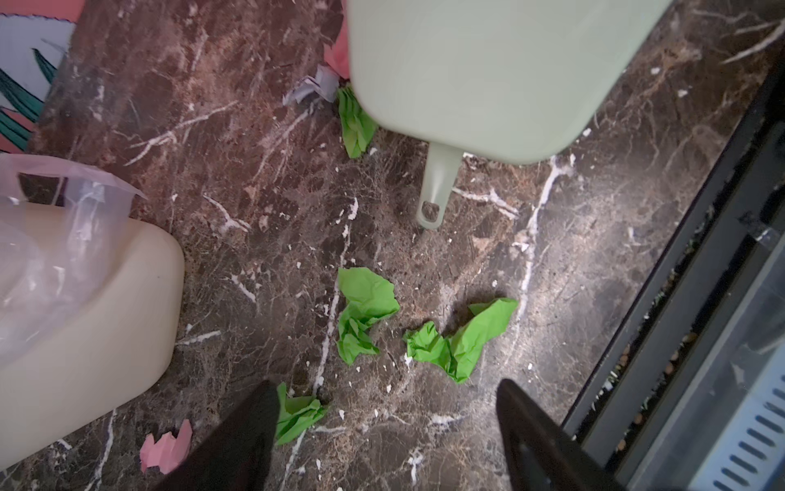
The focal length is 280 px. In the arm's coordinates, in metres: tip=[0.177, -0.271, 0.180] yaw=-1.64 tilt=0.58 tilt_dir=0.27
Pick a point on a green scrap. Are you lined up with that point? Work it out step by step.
Green scrap: pixel (372, 304)
Going straight down, the gripper lands at: (421, 309)
Offset right in the image ≈ -0.045 m
Offset up in the image ≈ 0.005 m
Image right, in the arm's axes = (cos(yaw), sin(yaw)) = (cos(-1.64), sin(-1.64)) = (-0.069, -0.998)
Image up, in the arm's axes = (-sin(yaw), cos(yaw)) = (0.998, -0.069)
Move = offset right × image right + offset up × image up = -0.045 × (-0.069, -0.998) + 0.005 × (0.998, -0.069) = (0.008, 0.045) m
Target = tip + move = (0.177, -0.271) + (0.008, 0.045) = (0.185, -0.226) m
Length of the move = √(0.008² + 0.045²) = 0.046 m
Lined up (within 0.02 m)? 0.046 ≥ 0.02, so no
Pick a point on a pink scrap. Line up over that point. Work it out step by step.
Pink scrap: pixel (164, 452)
Going straight down, the gripper lands at: (421, 309)
Offset right in the image ≈ -0.285 m
Offset up in the image ≈ -0.153 m
Image right, in the arm's axes = (cos(yaw), sin(yaw)) = (cos(-1.64), sin(-1.64)) = (-0.069, -0.998)
Image up, in the arm's axes = (-sin(yaw), cos(yaw)) = (0.998, -0.069)
Move = offset right × image right + offset up × image up = -0.285 × (-0.069, -0.998) + (-0.153) × (0.998, -0.069) = (-0.133, 0.295) m
Target = tip + move = (0.177, -0.271) + (-0.133, 0.295) = (0.044, 0.024) m
Length of the move = √((-0.133)² + 0.295²) = 0.324 m
Lined up before the move (within 0.02 m)? 0.324 ≥ 0.02, so no
